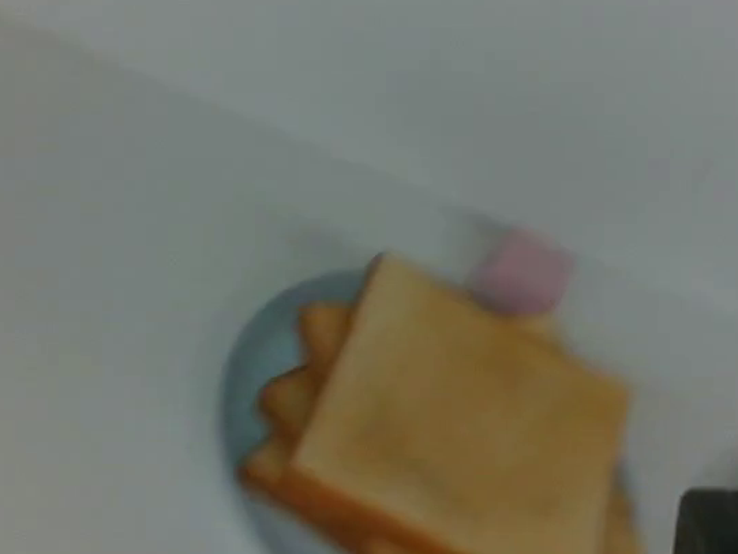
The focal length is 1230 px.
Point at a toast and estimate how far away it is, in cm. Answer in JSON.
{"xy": [461, 438], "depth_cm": 51.4}
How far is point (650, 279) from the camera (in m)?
0.673
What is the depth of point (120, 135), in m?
0.602
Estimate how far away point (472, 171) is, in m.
0.619
